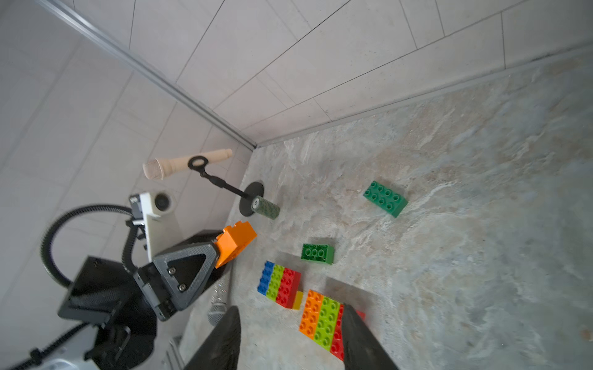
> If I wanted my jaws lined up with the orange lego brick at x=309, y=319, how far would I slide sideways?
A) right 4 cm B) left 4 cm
A
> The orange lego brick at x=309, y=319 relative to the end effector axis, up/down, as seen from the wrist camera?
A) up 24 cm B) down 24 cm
B
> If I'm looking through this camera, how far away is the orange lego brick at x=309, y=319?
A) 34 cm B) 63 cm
A
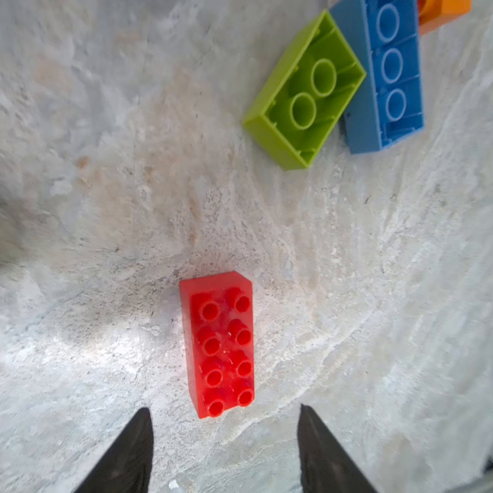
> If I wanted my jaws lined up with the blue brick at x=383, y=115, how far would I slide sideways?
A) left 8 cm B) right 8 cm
B
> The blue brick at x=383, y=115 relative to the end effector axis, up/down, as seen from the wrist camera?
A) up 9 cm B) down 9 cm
A
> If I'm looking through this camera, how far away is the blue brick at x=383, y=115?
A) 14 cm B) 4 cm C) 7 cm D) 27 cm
A
